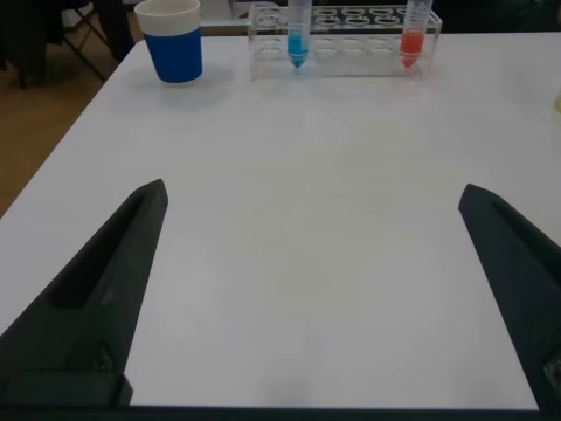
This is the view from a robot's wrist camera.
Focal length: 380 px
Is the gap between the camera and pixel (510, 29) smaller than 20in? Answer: No
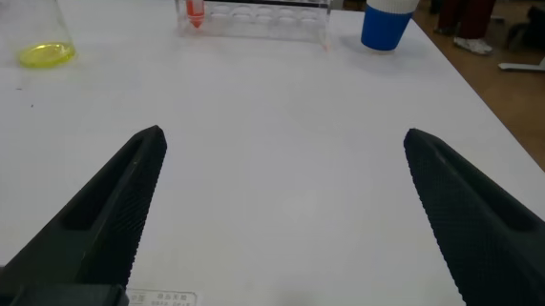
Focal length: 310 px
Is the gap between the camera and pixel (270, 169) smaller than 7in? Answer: No
